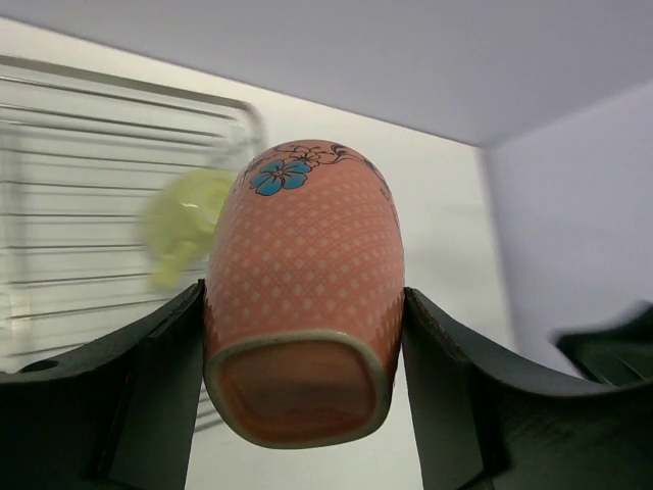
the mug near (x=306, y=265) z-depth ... 114 millimeters
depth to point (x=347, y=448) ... 551 millimeters
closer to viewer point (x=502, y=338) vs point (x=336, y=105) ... point (x=336, y=105)
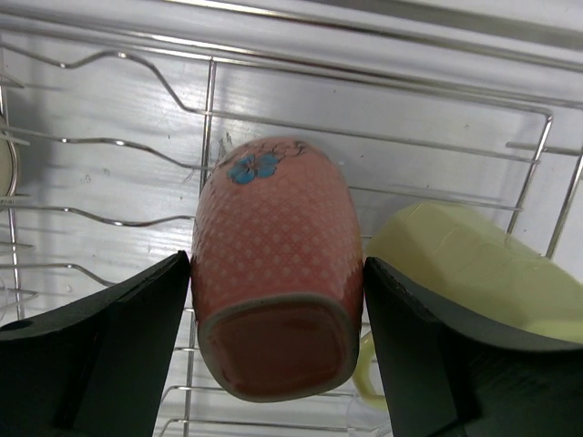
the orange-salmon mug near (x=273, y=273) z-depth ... 110 millimeters
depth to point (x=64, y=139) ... 217 millimeters
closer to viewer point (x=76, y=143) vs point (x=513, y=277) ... point (x=513, y=277)
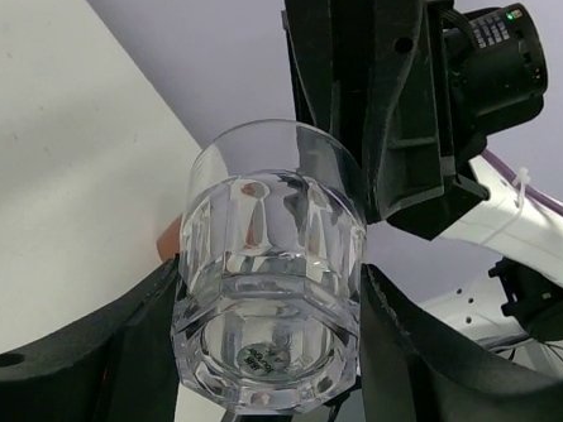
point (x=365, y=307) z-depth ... 129 millimeters
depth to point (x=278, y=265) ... 119 millimeters
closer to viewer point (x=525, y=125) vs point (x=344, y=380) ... point (x=344, y=380)
